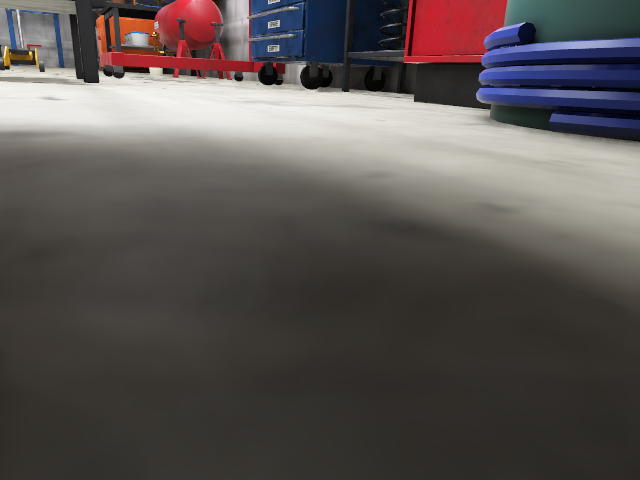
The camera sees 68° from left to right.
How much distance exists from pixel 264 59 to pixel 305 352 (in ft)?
7.735

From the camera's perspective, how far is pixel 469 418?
0.263 feet

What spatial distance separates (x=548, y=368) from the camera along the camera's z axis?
9.6cm

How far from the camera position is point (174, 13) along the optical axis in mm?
3674

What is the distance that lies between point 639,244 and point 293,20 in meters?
1.983

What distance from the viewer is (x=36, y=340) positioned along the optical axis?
0.318ft

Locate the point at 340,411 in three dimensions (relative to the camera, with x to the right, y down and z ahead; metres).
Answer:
(0.003, 0.029, 0.080)

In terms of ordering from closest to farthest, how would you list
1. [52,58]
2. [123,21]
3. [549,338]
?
[549,338] → [123,21] → [52,58]

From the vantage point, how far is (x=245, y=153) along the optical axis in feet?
1.099

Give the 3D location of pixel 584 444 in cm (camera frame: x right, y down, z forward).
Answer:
(4.2, 3.2, 7.6)

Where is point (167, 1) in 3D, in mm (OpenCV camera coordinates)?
(-1343, -2101, 4208)

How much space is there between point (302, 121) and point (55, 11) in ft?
5.580

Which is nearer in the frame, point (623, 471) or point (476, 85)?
point (623, 471)

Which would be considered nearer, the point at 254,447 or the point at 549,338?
the point at 254,447

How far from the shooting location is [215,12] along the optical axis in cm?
372.9

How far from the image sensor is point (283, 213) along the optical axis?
0.637 ft

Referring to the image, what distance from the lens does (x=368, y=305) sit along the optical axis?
0.389ft

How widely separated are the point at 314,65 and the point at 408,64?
1.364 feet

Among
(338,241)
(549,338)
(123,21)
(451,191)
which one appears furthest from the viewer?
(123,21)

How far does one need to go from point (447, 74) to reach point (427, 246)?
1142mm

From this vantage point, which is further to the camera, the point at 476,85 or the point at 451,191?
the point at 476,85

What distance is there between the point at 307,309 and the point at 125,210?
0.107 metres

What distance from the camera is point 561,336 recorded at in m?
0.108
